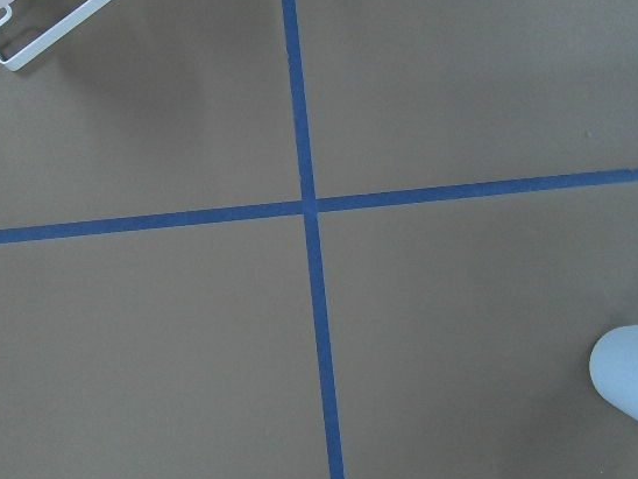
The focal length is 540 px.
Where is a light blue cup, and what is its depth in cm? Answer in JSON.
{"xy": [625, 357], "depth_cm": 33.9}
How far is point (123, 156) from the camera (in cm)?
39.1
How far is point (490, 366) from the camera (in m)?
0.385
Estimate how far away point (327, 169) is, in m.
0.391
